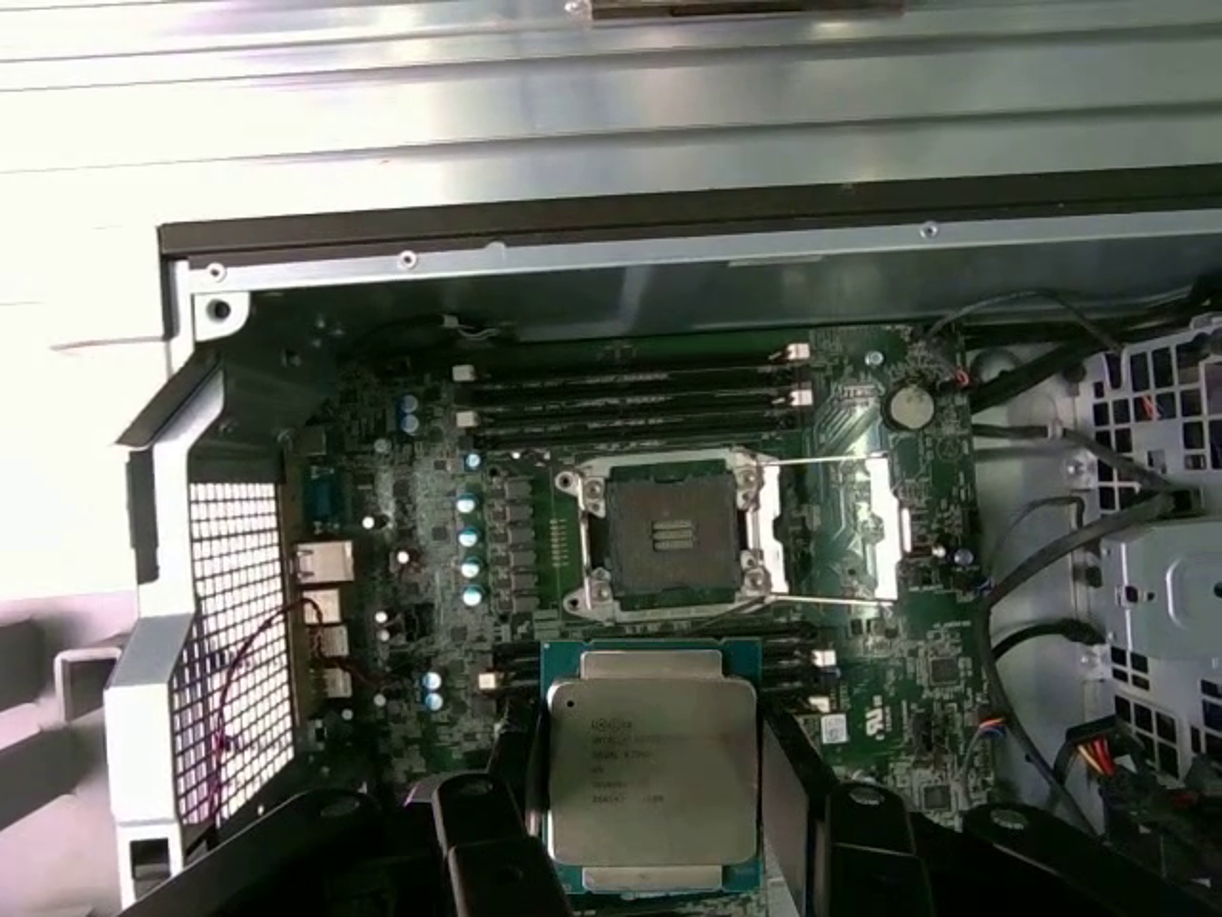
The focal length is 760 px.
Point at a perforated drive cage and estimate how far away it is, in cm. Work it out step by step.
Position in the image: (222, 765)
Endpoints: (221, 484), (236, 809)
Size in pixels = sqrt((236 - 221)^2 + (809 - 484)^2) = 325 px
Real size ≈ 10.9 cm
Distance = focal length * real size / size in pixels = 760 * 10.9 / 325 = 25.5 cm
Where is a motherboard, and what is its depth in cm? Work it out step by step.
Position in the image: (760, 486)
Endpoints: (318, 595), (980, 572)
Size in pixels = sqrt((980 - 318)^2 + (595 - 572)^2) = 662 px
Real size ≈ 29.4 cm
Distance = focal length * real size / size in pixels = 760 * 29.4 / 662 = 33.8 cm
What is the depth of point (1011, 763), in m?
0.354
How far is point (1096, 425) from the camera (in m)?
0.355
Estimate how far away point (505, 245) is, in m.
0.196
